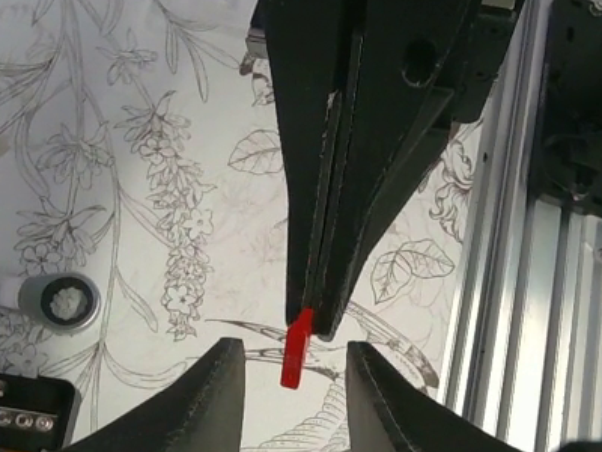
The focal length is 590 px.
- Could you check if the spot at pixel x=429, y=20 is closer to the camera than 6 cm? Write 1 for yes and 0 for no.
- 0
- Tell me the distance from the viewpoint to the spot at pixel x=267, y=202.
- Roughly 39.5 cm
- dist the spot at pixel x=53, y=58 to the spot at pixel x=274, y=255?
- Roughly 19.6 cm
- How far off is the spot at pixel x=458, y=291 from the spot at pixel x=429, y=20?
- Roughly 30.3 cm
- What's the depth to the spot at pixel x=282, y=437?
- Roughly 34.2 cm
